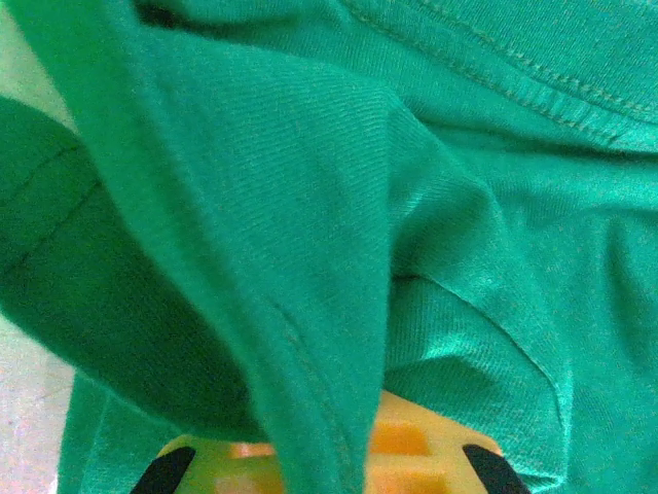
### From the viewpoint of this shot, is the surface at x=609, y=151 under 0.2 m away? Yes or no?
Yes.

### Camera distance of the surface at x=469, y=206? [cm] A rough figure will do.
9 cm.

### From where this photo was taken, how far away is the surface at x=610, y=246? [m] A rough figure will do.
0.11 m.

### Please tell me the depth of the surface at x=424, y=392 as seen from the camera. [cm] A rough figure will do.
9 cm.

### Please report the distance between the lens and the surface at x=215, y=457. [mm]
60 mm.

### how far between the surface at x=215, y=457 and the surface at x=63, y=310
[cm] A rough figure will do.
4 cm.

